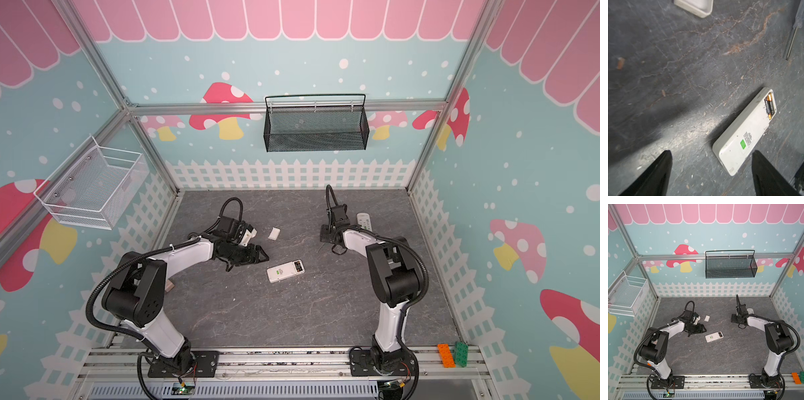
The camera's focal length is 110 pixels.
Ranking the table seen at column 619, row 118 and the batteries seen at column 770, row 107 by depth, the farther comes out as the batteries.
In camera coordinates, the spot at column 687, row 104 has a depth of 124mm.
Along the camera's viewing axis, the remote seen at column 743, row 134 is 154mm out.
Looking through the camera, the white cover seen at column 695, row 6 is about 106mm away.
